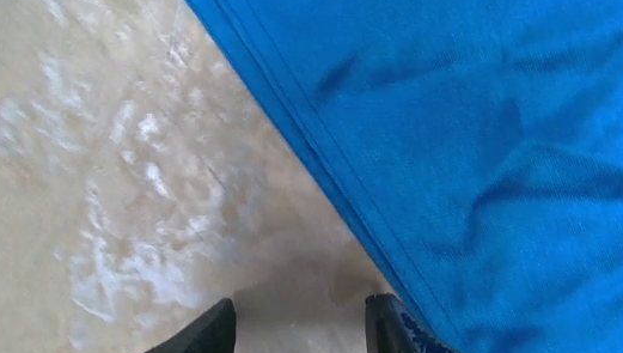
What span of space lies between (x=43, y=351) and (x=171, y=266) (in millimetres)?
50

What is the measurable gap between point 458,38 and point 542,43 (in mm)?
22

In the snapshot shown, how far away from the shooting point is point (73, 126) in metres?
0.139

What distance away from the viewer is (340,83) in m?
0.135

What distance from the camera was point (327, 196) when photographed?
0.464ft

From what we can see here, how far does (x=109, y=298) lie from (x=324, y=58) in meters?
0.092

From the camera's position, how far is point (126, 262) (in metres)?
0.147

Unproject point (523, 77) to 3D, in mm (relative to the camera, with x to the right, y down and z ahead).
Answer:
(55, -26, 133)

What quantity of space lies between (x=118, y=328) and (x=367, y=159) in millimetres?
89

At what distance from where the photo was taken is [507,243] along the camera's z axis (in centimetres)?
14.2

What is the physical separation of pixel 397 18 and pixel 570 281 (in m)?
0.089

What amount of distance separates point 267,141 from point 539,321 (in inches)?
3.75

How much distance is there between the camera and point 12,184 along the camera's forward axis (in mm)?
143

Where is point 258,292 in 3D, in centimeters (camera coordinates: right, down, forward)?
(-1.5, 3.4, 14.8)

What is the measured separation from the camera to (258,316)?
5.90 inches

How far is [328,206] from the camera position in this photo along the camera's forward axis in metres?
0.142

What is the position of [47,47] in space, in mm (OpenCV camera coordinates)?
(-67, -32, 135)

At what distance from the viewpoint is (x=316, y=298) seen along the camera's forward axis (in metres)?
0.148
